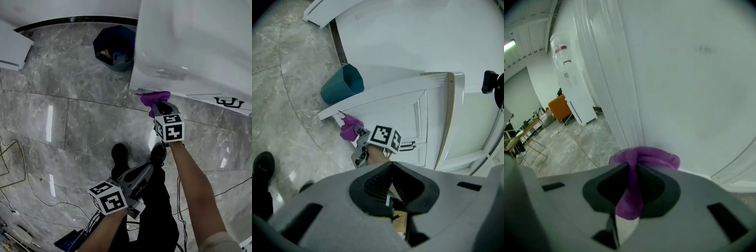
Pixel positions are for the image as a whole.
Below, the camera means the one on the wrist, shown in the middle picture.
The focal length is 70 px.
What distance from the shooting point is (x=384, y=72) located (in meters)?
0.620

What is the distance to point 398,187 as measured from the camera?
0.281ft

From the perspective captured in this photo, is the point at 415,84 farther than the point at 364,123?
No

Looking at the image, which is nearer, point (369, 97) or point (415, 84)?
point (415, 84)

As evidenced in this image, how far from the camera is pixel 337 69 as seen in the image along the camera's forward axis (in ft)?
2.180

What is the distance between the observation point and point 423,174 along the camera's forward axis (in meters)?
0.061

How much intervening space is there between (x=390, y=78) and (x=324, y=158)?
2.844ft

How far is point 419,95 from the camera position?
9.46 inches

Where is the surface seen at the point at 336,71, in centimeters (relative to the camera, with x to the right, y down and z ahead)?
(-45.6, -56.0, 64.5)

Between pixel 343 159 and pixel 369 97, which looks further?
pixel 343 159

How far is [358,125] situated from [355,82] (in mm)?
460

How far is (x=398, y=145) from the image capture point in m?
0.208

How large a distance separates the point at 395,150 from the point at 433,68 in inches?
31.26

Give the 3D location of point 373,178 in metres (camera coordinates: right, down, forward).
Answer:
(-0.006, 0.055, 0.070)

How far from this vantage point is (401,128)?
0.354 metres

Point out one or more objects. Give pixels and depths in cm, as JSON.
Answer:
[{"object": "panelled door", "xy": [396, 110], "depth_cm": 30.8}, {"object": "cloth", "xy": [350, 129], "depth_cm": 30.5}]

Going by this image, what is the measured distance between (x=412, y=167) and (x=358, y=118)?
13.94 inches

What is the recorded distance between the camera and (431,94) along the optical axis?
0.731 ft
